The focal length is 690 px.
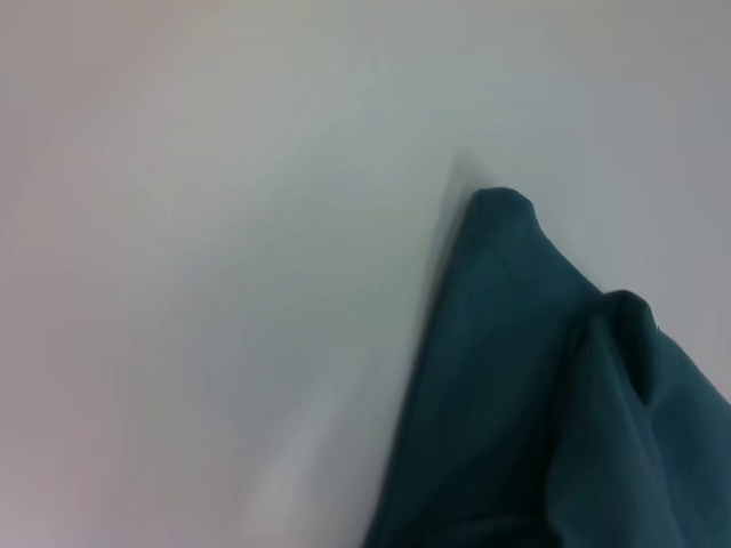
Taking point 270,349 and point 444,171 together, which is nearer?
point 270,349

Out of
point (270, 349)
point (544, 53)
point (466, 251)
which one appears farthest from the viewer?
point (544, 53)

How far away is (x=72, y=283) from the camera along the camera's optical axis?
141mm

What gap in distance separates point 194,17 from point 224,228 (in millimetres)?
52

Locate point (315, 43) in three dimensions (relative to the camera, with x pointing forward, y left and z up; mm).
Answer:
(196, 12, 65)

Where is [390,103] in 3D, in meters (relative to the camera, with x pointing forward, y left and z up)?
(0.214, -0.010, 0.054)

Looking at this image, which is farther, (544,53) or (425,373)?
(544,53)

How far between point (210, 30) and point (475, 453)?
0.467 feet

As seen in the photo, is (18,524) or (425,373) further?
(425,373)

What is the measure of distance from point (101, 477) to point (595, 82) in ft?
0.859

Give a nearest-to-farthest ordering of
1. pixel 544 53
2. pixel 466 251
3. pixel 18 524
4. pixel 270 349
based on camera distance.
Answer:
1. pixel 18 524
2. pixel 270 349
3. pixel 466 251
4. pixel 544 53

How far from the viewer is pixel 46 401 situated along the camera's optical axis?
0.135 metres

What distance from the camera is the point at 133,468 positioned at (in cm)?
14.5

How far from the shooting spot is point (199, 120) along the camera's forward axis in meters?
0.166

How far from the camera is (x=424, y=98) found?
22.7cm

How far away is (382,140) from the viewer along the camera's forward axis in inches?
8.25

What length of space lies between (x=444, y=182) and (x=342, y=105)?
4.7cm

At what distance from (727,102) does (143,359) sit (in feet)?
1.319

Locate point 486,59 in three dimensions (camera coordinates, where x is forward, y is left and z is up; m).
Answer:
(0.255, -0.047, 0.079)

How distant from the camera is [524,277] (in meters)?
0.243

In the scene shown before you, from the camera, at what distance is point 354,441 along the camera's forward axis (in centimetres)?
18.7

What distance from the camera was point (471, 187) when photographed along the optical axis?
23.7 centimetres
